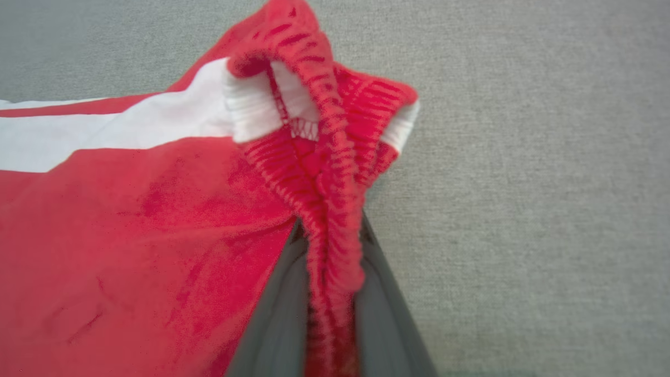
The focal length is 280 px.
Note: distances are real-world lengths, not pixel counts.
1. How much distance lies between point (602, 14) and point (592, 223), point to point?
0.136 m
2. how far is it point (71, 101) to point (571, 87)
0.306 m
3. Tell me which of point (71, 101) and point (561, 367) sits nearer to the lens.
point (561, 367)
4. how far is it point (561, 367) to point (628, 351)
0.030 m
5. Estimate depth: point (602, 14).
0.156 m
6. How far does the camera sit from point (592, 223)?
0.120 m
